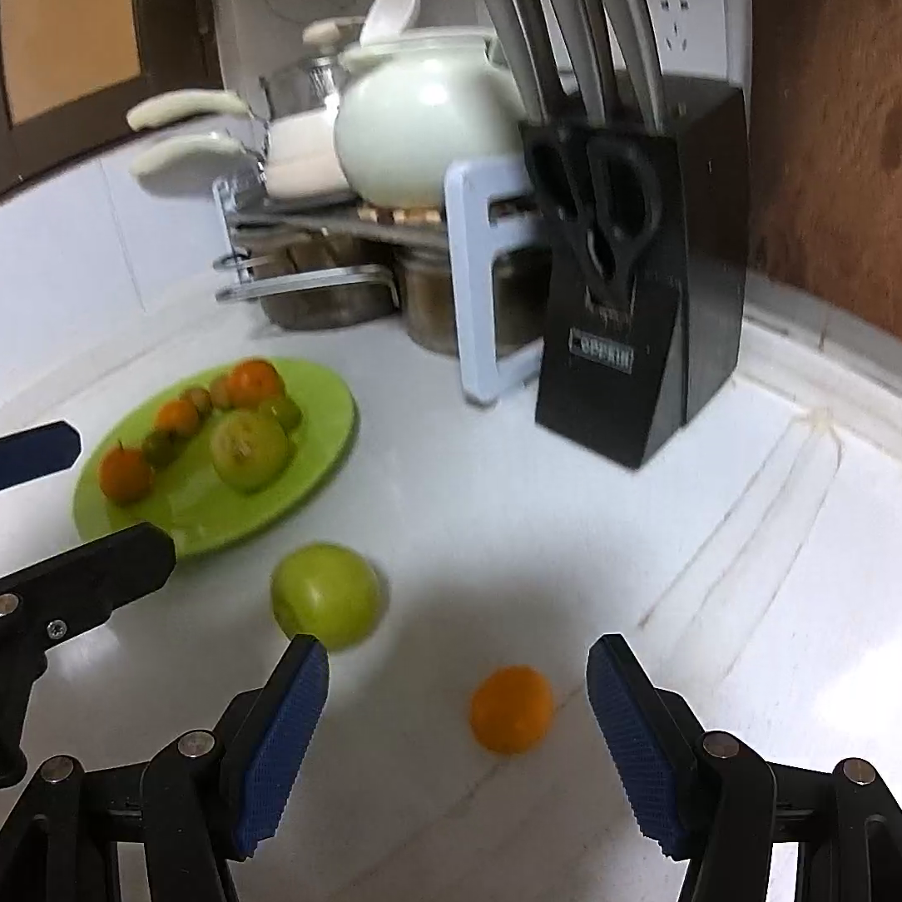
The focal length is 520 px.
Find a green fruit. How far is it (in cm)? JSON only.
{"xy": [323, 587], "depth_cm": 20.1}
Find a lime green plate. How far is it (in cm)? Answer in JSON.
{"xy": [189, 504], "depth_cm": 30.2}
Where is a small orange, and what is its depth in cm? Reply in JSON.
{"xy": [512, 707], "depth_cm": 17.7}
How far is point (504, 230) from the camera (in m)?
0.27
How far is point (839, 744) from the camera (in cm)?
16.5
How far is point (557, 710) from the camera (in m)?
0.20
